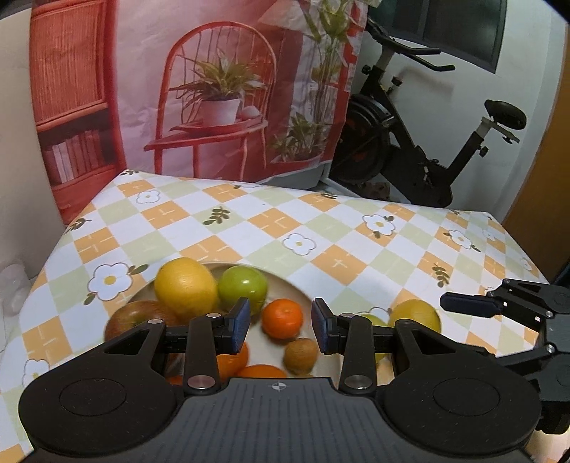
Input: Who is nearer to the camera, the lemon at pixel (185, 287) or the checked flower tablecloth at pixel (321, 228)?
Output: The lemon is nearer.
Input: How far is it from the checked flower tablecloth at pixel (321, 228) over to the kiwi at pixel (300, 355)?
Output: My estimate is 220 millimeters.
Input: From where this photo was taken, how far away is the exercise bike at pixel (410, 142)?
Output: Close to 1109 millimeters.
Input: Out of the printed backdrop at pixel (221, 89) and the mandarin at pixel (282, 318), which one is the farther away?
Output: The printed backdrop is the farther one.
Input: Between the exercise bike at pixel (410, 142) and the lemon at pixel (185, 287), what's the distance?
Output: 1256 millimeters
Input: How far away does the spot at pixel (285, 315) sit from the point where this was shot?
Output: 224 millimeters.
